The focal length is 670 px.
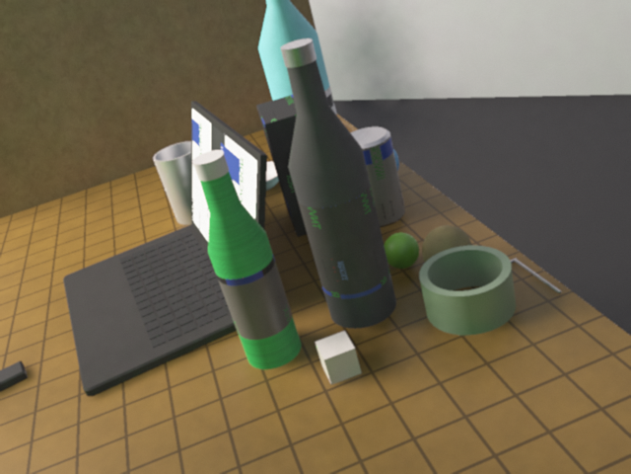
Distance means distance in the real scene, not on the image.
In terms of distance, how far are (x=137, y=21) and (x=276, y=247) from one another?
58.2 centimetres

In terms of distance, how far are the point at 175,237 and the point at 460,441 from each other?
0.583m

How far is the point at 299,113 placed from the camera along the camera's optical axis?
639 millimetres

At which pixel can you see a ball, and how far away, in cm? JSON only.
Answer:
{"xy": [401, 250], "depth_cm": 78.0}

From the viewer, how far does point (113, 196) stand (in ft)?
4.147

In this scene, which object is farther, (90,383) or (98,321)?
(98,321)

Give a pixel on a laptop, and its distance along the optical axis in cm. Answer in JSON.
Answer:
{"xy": [162, 278], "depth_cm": 90.6}

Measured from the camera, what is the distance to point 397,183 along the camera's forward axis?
893 millimetres

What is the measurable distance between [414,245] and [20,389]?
1.606ft

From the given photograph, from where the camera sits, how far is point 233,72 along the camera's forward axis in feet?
4.347

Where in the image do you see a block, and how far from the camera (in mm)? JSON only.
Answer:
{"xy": [338, 357], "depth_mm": 646}

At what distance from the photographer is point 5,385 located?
78.5 cm

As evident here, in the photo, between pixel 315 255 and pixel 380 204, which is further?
pixel 380 204

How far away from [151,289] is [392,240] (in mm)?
329

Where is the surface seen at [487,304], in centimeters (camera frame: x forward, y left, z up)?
(65.5, -16.8, -6.6)

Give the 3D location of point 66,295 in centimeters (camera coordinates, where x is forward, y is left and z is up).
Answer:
(93.4, 34.6, -8.2)

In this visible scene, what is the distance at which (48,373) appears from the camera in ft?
2.608

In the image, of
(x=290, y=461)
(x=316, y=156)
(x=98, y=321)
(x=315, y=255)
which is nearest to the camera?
(x=290, y=461)

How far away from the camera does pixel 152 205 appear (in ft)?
3.853

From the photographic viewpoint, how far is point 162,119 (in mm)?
1322
